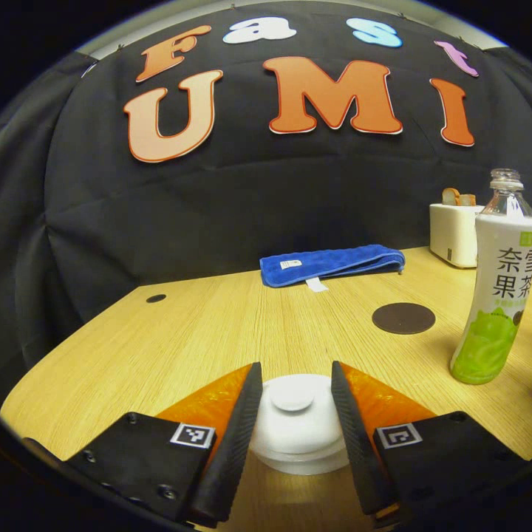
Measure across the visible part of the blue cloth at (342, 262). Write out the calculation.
True span ~ 35.1 cm
Edge pixels: (262, 273), (402, 254)
Span in the image = sqrt((402 - 262)**2 + (273 - 254)**2) = 141 px
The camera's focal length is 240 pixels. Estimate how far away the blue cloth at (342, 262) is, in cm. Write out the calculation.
Depth = focal length * true span / span in the image = 240 * 35.1 / 141 = 59.7 cm
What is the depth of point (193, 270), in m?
0.66
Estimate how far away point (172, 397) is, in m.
0.21
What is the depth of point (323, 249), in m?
0.65
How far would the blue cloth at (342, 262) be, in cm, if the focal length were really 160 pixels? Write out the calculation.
Depth = focal length * true span / span in the image = 160 * 35.1 / 141 = 39.8 cm
